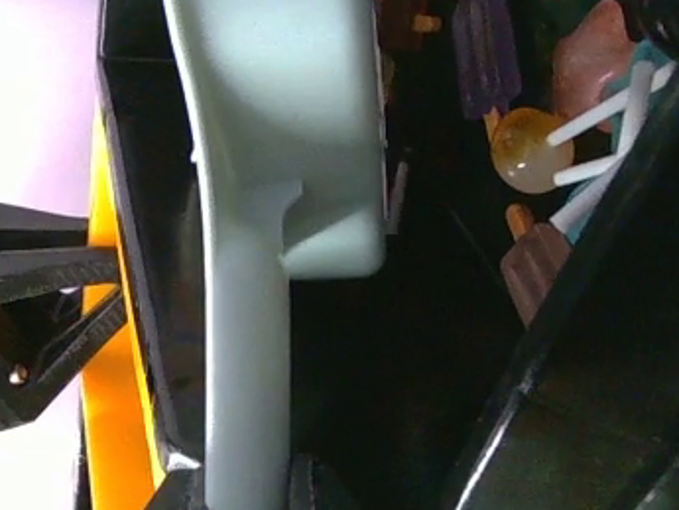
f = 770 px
- Depth to the surface at column 42, row 191, please. (in cm)
- 75.3 centimeters
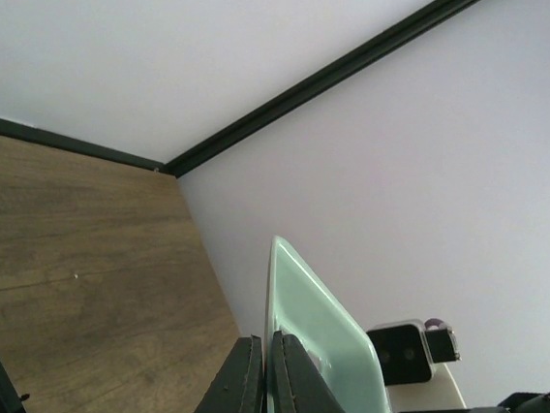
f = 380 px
- Depth to the surface at column 379, row 169, please. (in cm)
- 66.5 centimeters
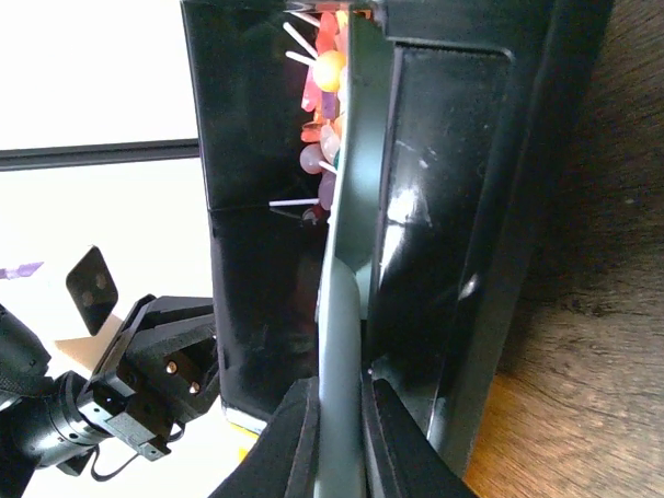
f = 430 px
- Depth to the surface at column 516, row 19, please. (in cm)
- 6.0 centimeters
